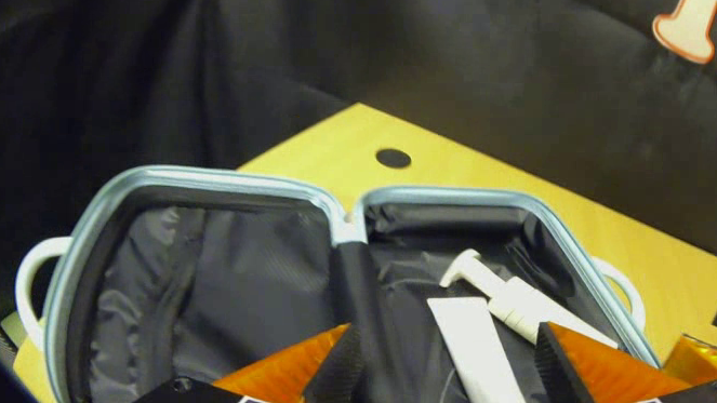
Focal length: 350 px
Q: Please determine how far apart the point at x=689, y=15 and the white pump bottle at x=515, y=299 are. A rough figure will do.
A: 511 millimetres
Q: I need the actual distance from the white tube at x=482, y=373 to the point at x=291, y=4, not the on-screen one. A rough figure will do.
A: 709 millimetres
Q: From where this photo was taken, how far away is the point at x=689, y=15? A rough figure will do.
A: 245 millimetres
